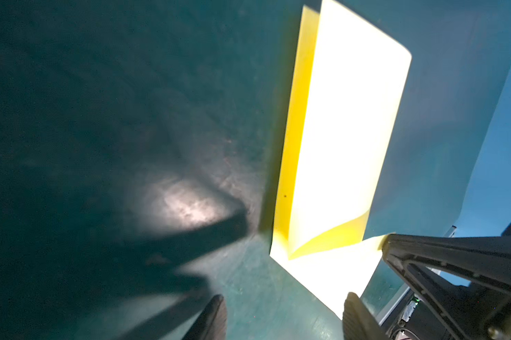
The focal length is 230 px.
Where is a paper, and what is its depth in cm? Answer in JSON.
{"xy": [351, 62], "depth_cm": 10.5}
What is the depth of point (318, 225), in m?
0.132
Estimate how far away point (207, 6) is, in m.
0.065
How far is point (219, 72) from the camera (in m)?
0.073
